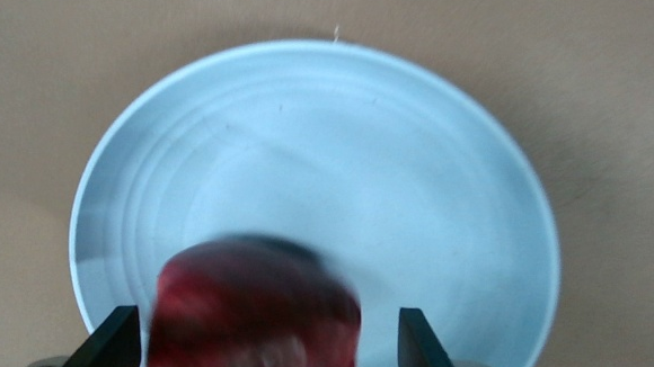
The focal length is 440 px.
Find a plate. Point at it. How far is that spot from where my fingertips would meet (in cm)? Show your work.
Where the fingertips would meet: at (269, 333), depth ≈ 16.4 cm
Plate: at (334, 146), depth ≈ 18.1 cm
Forward = object depth − fingertip depth = 18.1 − 16.4 = 1.7 cm
Right of the fingertips ≈ 2.6 cm
Down from the fingertips ≈ -7.1 cm
Straight-line distance = √(forward² + right² + down²) = √(1.7² + 2.6² + (-7.1)²) = 7.7 cm
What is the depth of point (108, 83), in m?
0.189
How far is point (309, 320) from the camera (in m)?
0.157
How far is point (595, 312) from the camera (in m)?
0.197
